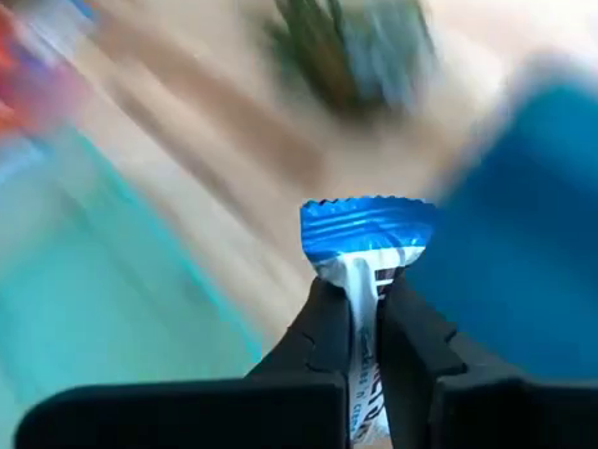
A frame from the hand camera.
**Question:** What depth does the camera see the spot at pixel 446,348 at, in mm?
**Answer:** Estimated at 66 mm.

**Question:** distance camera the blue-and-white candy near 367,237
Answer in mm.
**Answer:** 99 mm, roughly.

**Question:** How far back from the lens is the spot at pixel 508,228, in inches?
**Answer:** That's 11.7 in.

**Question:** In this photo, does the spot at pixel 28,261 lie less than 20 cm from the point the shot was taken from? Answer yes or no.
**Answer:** No.

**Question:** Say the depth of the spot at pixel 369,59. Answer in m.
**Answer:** Its depth is about 0.265 m.

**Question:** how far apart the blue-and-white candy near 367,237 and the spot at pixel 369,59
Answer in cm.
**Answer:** 20.1 cm

